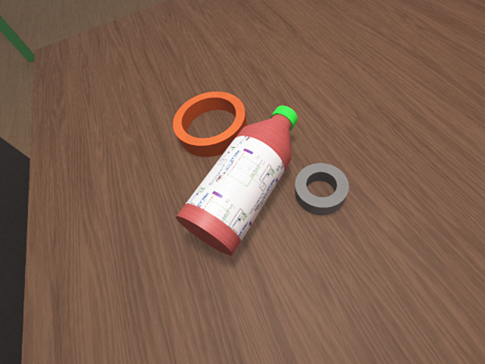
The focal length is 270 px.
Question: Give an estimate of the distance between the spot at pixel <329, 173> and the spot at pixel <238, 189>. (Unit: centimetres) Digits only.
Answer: 11.0

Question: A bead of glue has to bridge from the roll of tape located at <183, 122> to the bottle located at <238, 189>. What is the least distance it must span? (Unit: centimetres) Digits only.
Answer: 2.0

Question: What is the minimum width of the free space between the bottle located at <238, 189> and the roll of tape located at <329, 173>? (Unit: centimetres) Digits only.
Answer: 1.5

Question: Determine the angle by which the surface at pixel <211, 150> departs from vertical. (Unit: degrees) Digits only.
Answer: 0

